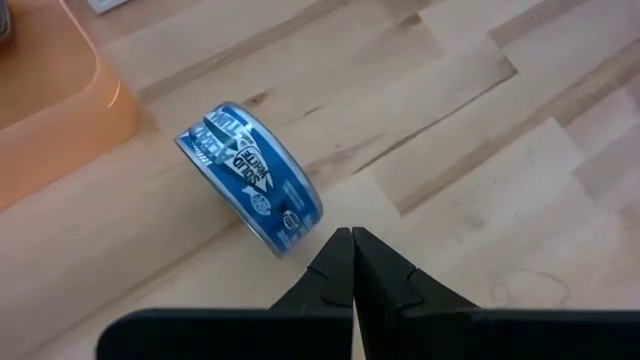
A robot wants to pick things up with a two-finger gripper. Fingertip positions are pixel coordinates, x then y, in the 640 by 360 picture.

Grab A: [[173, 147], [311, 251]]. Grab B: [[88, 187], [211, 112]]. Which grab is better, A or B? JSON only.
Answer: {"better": "A", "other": "finger_hits_object"}

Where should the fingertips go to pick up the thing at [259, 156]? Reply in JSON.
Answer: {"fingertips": [[212, 217], [298, 145]]}

